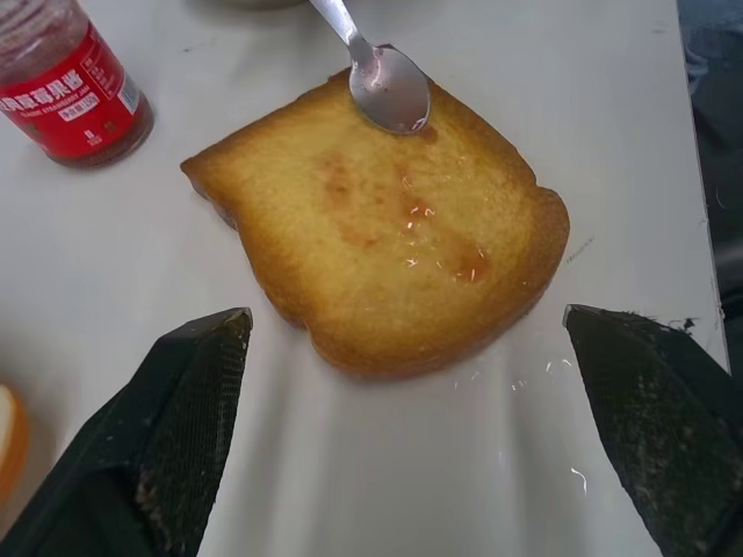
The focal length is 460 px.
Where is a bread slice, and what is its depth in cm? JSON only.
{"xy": [401, 246], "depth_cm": 15.4}
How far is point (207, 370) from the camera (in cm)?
7.6
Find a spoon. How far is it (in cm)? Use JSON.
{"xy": [390, 93], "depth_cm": 18.5}
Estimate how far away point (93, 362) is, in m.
0.17
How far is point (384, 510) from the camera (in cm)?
13.5
